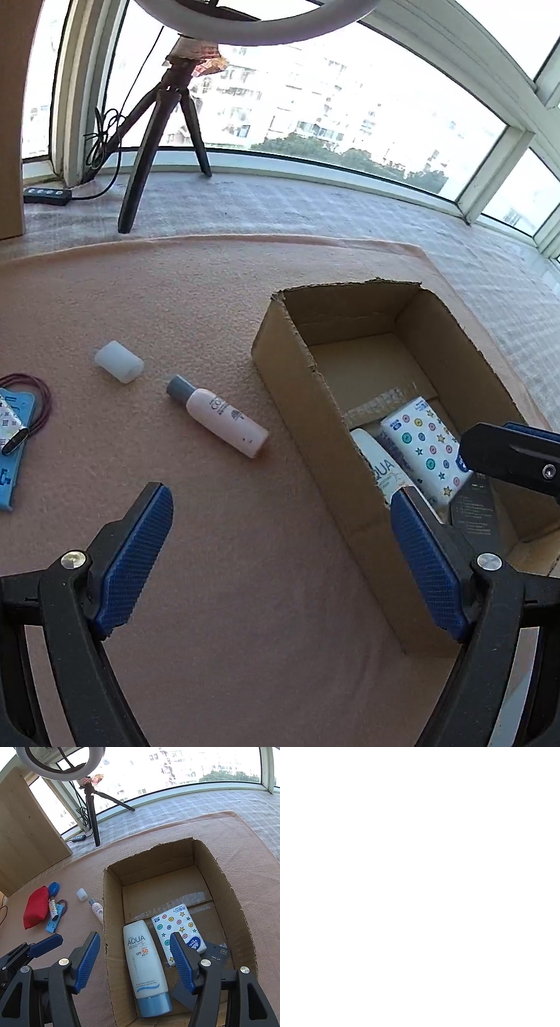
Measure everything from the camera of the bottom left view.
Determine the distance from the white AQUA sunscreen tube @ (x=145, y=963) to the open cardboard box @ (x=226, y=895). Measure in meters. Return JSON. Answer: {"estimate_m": 0.139}
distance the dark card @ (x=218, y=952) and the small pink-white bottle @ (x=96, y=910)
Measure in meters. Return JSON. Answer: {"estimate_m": 0.219}
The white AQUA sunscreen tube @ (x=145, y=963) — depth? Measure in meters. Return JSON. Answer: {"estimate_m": 0.164}
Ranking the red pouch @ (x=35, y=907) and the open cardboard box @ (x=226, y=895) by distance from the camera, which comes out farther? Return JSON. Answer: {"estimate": "red pouch"}
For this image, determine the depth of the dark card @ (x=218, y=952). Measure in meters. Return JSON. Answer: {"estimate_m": 0.161}
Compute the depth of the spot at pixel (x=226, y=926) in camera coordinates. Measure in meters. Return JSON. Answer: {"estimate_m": 0.170}
